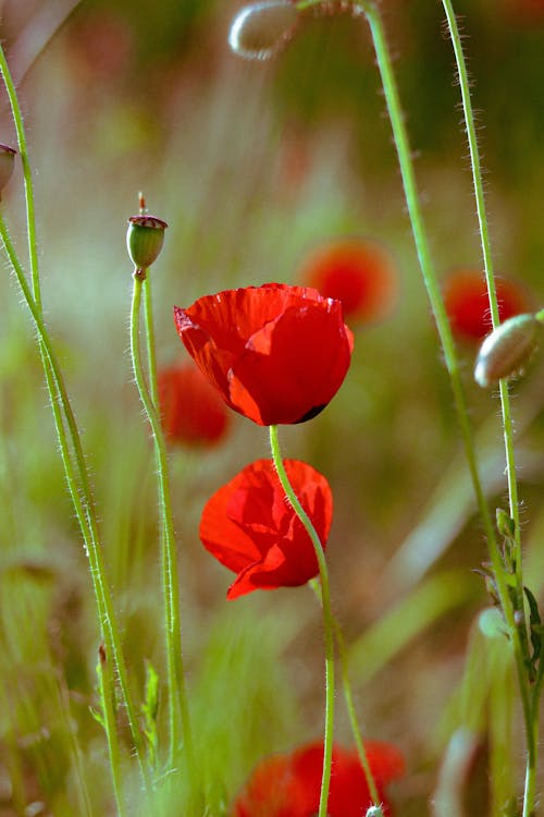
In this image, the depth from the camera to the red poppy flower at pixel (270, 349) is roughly 48 centimeters.
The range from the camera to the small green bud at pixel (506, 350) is 44 centimeters.
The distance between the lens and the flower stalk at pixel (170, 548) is 47 centimeters.
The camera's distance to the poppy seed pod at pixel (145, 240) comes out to 47 centimeters.
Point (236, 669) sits 57 centimeters from the camera.
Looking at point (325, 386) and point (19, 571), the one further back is point (19, 571).
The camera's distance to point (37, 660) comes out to 56 centimeters.
